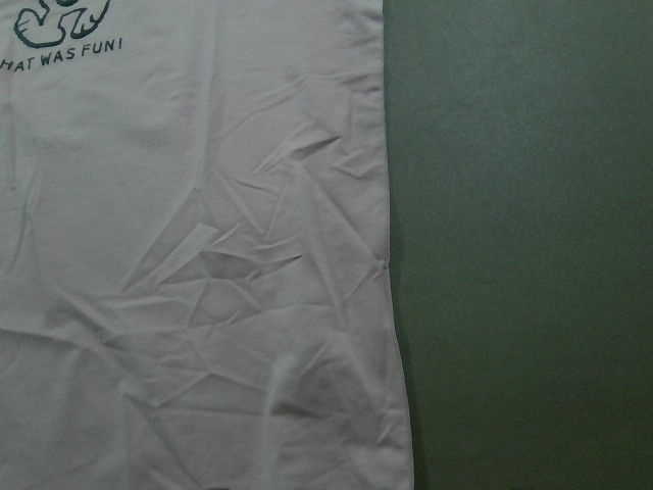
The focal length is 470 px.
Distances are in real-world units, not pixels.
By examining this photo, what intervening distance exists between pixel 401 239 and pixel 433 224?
0.018m

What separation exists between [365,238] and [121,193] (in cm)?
15.8

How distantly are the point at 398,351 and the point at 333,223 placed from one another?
7.6 centimetres

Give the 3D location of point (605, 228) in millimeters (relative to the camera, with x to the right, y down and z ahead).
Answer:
(132, -7, 223)

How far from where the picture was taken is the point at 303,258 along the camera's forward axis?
0.826 ft

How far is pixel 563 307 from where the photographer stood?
0.217 m

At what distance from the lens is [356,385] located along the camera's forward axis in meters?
0.224

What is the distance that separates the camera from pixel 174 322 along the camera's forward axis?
0.846ft

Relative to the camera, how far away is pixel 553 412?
20.4cm

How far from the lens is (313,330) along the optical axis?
9.35 inches

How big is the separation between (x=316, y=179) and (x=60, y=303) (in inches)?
6.60

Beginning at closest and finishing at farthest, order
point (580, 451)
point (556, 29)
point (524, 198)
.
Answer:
1. point (580, 451)
2. point (524, 198)
3. point (556, 29)

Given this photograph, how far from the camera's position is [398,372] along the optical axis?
0.222 meters

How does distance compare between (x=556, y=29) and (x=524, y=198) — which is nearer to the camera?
(x=524, y=198)

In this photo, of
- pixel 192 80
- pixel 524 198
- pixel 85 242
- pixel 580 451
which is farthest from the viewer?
pixel 192 80

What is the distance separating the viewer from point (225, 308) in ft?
0.833

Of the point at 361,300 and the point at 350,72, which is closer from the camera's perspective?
the point at 361,300

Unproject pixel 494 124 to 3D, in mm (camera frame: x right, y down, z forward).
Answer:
(89, -64, 253)

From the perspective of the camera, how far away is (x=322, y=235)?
0.254 m

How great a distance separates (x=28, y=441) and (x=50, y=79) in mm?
245

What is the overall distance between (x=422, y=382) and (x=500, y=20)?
0.208 m

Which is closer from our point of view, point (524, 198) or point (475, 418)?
point (475, 418)

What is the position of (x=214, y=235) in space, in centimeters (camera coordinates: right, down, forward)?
(-6.4, -0.5, 26.9)
